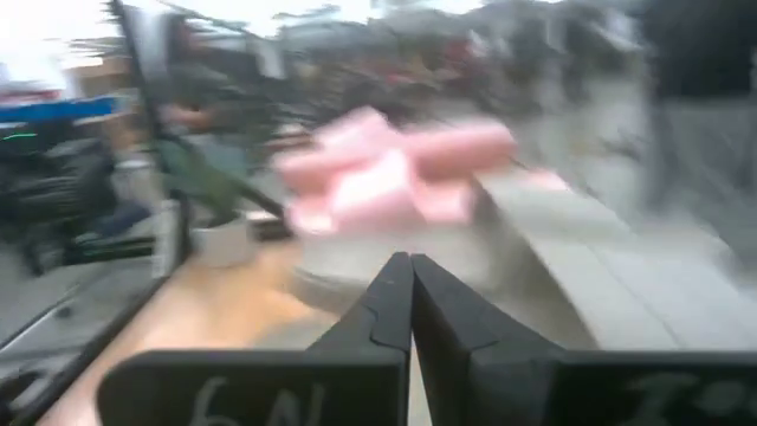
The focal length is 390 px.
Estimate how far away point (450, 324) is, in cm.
7.2
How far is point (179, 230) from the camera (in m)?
0.737
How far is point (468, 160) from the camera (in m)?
0.376
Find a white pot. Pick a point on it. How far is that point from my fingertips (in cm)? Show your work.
Where the fingertips would meet: at (415, 276), depth: about 10.9 cm
White pot: at (225, 243), depth: about 67.3 cm
Forward = object depth - fingertip depth = 67.3 - 10.9 = 56.4 cm
Right of the fingertips: about -27.8 cm
Down from the fingertips: about 3.8 cm
Total distance = sqrt(forward^2 + right^2 + down^2) = sqrt(56.4^2 + (-27.8)^2 + 3.8^2) = 63.0 cm
